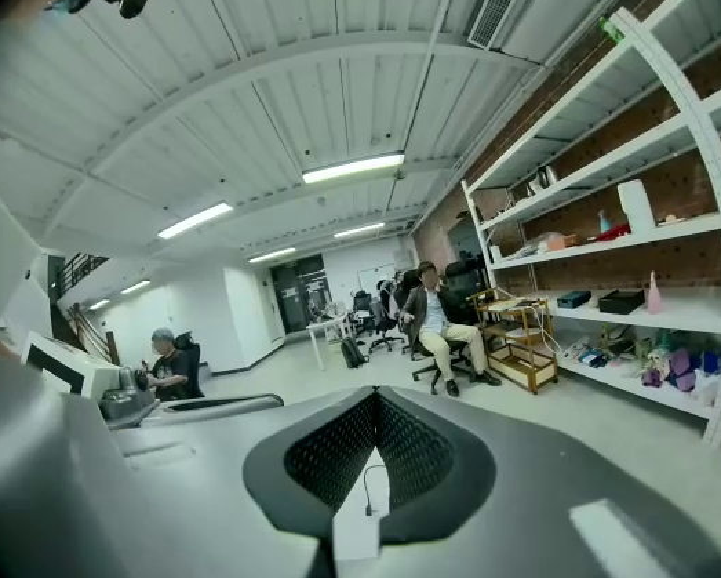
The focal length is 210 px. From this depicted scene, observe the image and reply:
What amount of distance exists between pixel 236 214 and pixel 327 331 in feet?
8.801

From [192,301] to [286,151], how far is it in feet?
13.191

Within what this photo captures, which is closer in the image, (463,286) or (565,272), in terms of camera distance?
(565,272)

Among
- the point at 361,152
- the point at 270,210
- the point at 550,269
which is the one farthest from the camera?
the point at 270,210

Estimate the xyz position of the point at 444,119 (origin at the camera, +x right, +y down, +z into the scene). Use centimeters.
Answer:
(95.1, -201.2, 193.9)

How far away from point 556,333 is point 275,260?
5613 mm

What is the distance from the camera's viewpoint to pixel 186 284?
13.459 ft

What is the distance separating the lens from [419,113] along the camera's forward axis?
1839mm

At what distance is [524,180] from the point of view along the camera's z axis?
1.642 metres

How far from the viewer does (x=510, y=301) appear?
1460 mm

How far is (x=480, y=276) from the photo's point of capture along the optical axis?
8.079 ft

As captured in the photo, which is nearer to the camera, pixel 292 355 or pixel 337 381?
pixel 337 381

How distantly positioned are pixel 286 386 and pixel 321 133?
3302 millimetres

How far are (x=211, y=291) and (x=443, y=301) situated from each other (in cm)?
462.3

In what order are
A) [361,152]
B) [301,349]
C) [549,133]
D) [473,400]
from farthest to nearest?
[301,349], [361,152], [473,400], [549,133]

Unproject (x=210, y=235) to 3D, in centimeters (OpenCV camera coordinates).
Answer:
(-287.6, -100.8, 351.7)

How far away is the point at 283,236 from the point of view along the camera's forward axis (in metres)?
4.800

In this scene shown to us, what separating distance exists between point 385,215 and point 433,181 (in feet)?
4.718

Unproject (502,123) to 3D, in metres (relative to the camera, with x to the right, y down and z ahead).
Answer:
(1.478, -1.788, 1.582)

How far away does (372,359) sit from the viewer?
10.192 feet

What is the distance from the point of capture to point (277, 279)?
5.382 meters

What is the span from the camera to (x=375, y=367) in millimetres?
2754

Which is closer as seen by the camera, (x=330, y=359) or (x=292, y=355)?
(x=330, y=359)
